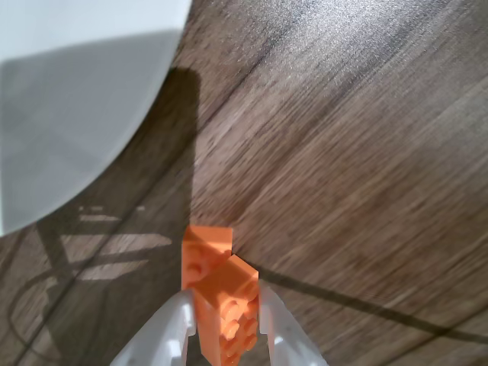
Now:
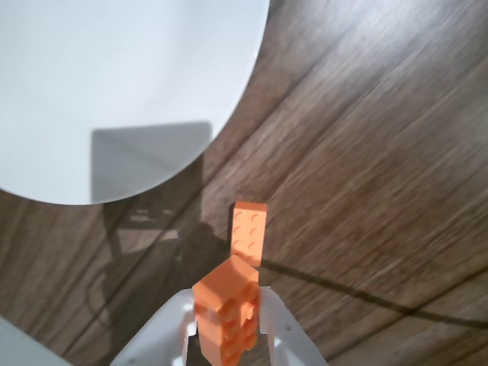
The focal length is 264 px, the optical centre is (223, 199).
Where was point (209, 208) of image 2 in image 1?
[147, 236]
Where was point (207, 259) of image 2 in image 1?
[155, 301]
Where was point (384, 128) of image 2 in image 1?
[408, 115]
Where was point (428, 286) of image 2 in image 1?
[441, 317]
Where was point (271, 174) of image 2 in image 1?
[238, 187]
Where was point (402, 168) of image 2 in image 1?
[428, 173]
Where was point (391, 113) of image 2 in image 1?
[419, 91]
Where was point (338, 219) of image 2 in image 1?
[334, 245]
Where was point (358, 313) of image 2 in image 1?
[354, 352]
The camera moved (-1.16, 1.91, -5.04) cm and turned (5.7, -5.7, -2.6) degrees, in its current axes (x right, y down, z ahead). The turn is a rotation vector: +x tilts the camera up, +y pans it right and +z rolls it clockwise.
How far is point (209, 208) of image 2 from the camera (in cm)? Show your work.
Match in image 1: (147, 236)
Lens distortion: small
Without the rotation = (147, 236) rotated by (-5.7, 5.7, 2.6) degrees = (171, 259)
Shift in y = 259 - 208 = 51 px
Pixels from centre = 259 - 199 = 60 px
Depth = (focal length * move down - pixels from centre * move ahead) / shift = (264 * 1.91 - 60 * (-5.04)) / 51 = (504.24 - (-302.4)) / 51 = 806.64 / 51 = 15.8 cm
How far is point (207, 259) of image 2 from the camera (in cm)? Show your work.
Match in image 1: (155, 301)
Lens distortion: small
Without the rotation = (155, 301) rotated by (-5.7, 5.7, 2.6) degrees = (175, 327)
Shift in y = 327 - 259 = 68 px
Pixels from centre = 327 - 199 = 128 px
Depth = (focal length * move down - pixels from centre * move ahead) / shift = (264 * 1.91 - 128 * (-5.04)) / 68 = (504.24 - (-645.12)) / 68 = 1149.36 / 68 = 16.9 cm
